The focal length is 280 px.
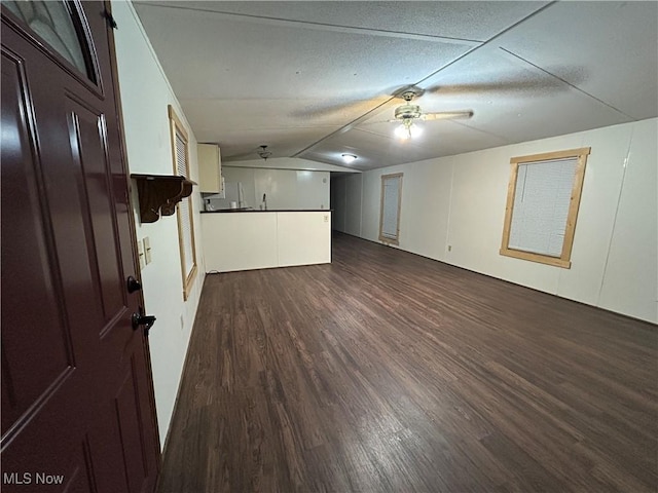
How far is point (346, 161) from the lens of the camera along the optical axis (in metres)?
7.50

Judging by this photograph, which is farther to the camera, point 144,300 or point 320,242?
point 320,242

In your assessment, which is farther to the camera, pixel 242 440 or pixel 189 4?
pixel 242 440

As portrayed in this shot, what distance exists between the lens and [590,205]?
11.2 feet

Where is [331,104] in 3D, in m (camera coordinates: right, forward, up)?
(0.03, 2.95, 1.50)

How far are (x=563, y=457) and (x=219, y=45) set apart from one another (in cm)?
300

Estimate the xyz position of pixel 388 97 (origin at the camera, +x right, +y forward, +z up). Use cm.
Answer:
(60, 283, 151)

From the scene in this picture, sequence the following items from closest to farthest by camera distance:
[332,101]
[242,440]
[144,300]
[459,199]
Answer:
[144,300]
[242,440]
[332,101]
[459,199]

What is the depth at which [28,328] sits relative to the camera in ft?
1.78

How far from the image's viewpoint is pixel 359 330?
286 cm

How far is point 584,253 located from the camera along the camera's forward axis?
138 inches

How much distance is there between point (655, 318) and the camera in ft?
9.80

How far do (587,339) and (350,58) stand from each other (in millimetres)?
3317

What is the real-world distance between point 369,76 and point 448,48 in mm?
624

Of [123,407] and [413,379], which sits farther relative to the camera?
[413,379]

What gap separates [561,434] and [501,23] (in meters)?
2.40

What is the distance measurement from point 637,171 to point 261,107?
4069 mm

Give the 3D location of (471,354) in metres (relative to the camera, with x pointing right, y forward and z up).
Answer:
(1.23, 2.42, -0.94)

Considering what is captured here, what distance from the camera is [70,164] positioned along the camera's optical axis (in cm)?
72

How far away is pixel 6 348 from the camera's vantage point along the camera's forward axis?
49cm

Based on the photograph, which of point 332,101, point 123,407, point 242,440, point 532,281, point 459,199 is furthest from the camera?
point 459,199

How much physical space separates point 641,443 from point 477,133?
3.66 m

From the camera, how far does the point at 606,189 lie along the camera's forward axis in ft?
10.8
